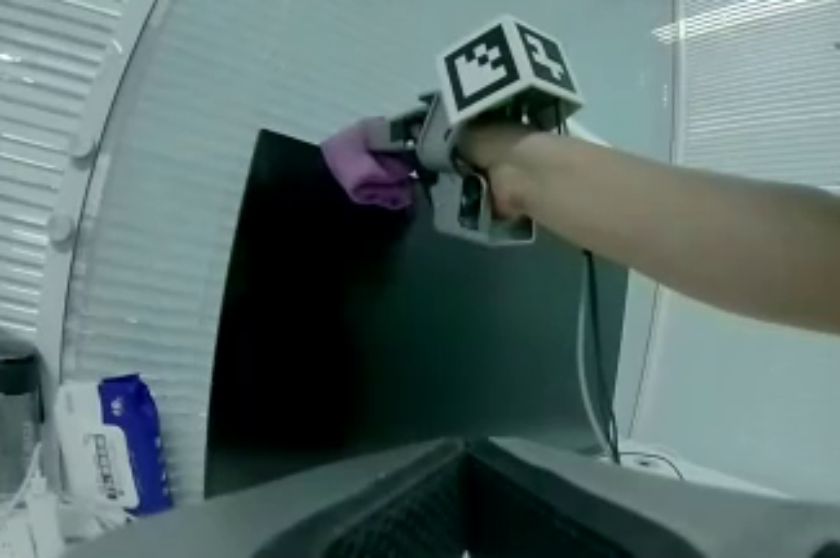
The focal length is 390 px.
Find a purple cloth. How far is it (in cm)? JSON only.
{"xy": [378, 179], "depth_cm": 36.1}
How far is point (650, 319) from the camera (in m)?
1.075
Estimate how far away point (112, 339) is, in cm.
35.0
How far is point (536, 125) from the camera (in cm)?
28.2
